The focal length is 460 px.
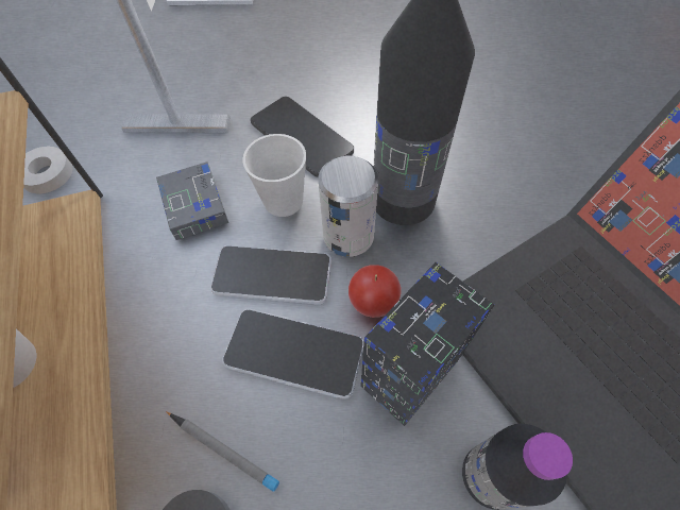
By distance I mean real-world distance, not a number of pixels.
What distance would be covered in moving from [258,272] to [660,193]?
46.8cm

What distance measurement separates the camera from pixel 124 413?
501 mm

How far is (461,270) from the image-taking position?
22.85 inches

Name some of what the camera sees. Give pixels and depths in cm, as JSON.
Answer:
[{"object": "box", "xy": [191, 201], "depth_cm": 60.9}, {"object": "phone", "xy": [304, 130], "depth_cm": 69.6}, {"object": "can", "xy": [347, 204], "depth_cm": 49.2}]

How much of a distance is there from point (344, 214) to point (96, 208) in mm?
351

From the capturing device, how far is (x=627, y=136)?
0.688 metres

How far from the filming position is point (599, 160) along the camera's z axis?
66.5 cm

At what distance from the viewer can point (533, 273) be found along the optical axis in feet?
1.846

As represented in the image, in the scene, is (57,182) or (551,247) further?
(57,182)

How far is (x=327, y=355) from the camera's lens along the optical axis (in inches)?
20.48

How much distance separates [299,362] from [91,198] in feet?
1.209

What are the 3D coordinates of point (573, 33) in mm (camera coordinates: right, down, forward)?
(407, -387, 811)

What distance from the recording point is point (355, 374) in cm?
50.9

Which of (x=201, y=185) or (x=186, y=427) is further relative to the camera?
(x=201, y=185)

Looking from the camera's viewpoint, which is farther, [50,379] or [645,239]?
[645,239]

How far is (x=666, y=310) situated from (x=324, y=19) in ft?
2.324

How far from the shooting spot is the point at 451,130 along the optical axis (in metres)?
0.487

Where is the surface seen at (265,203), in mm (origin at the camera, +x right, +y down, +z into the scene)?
(-98, -67, 608)
